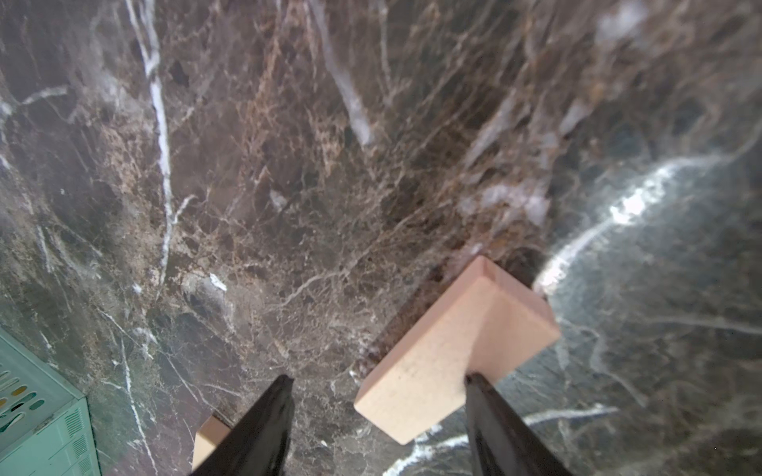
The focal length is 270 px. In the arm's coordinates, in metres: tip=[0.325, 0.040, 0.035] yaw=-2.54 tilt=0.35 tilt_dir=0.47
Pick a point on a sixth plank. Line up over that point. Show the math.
Sixth plank: at (453, 350)
Going straight down, the gripper lands at: (389, 365)
Gap right in the picture ≈ 0.023 m
Gap up in the picture ≈ 0.014 m
Picture right, in the arm's axes = (cos(yaw), sin(yaw)) = (cos(-2.54), sin(-2.54)) = (-0.824, -0.566)
Picture up, in the arm's axes = (-sin(yaw), cos(yaw)) = (0.566, -0.824)
Move = gap right × picture right + gap up × picture up = 0.023 × (-0.824, -0.566) + 0.014 × (0.566, -0.824) = (-0.011, -0.025) m
Target = tip + move = (0.325, 0.040) + (-0.011, -0.025) = (0.314, 0.015) m
Length of the move = √((-0.011)² + (-0.025)²) = 0.027 m
Already lined up (within 0.02 m)? 0.027 ≥ 0.02, so no
